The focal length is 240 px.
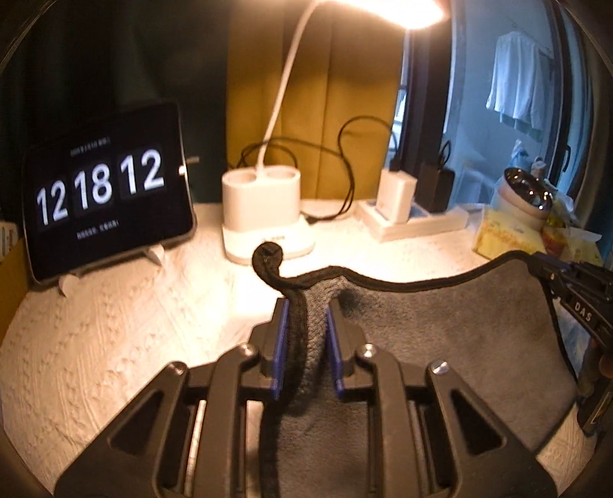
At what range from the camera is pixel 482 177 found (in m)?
1.688

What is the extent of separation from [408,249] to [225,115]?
29.6 cm

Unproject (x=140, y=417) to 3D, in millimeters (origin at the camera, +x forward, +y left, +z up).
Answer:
(42, 48, -50)

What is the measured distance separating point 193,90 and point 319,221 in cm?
24.9

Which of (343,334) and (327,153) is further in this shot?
(327,153)

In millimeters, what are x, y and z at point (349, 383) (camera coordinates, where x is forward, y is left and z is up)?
(66, -15, -44)

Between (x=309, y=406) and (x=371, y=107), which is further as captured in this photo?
(x=371, y=107)

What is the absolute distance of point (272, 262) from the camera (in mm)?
140

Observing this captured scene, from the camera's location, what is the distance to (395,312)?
13.5 cm

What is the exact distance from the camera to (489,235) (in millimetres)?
243

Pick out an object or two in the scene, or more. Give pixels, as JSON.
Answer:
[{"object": "white textured tablecloth", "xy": [95, 345]}, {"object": "dark grey towel", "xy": [440, 337]}, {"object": "tablet clock", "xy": [104, 187]}]

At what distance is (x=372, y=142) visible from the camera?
286 millimetres

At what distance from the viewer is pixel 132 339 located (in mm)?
145

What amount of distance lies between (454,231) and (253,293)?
1.016ft

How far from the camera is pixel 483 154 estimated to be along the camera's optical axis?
1.698 meters

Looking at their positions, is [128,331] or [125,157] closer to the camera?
[128,331]

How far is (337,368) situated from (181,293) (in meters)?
0.177

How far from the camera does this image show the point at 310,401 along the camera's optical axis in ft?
0.291
